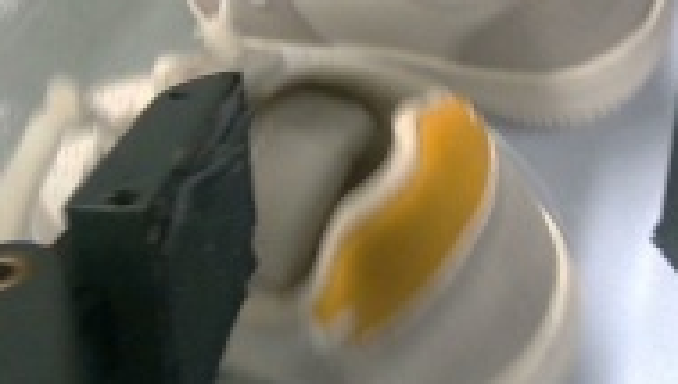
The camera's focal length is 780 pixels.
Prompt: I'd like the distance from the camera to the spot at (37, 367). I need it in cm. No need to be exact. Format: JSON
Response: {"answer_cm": 6}

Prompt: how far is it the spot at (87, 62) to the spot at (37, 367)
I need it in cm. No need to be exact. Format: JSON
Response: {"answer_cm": 24}

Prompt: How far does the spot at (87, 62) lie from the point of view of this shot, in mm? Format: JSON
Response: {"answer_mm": 290}

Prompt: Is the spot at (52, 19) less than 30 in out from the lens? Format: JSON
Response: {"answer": true}

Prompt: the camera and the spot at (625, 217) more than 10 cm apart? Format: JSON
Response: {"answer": true}

